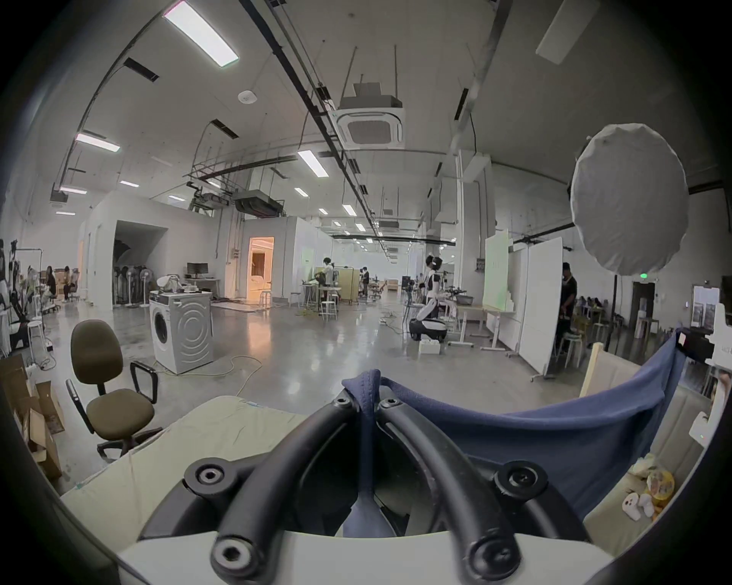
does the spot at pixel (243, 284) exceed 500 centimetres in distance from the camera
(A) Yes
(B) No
(A) Yes
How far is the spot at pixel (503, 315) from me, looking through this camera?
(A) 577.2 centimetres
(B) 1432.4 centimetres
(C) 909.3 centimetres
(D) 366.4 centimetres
(D) 366.4 centimetres
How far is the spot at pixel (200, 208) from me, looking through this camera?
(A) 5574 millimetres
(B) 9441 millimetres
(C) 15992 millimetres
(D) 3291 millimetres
(A) 5574 millimetres
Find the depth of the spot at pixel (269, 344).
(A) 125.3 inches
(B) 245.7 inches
(A) 125.3 inches
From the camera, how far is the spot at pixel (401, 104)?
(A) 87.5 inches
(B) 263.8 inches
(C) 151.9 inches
(A) 87.5 inches
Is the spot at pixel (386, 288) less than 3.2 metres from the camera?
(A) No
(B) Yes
(A) No
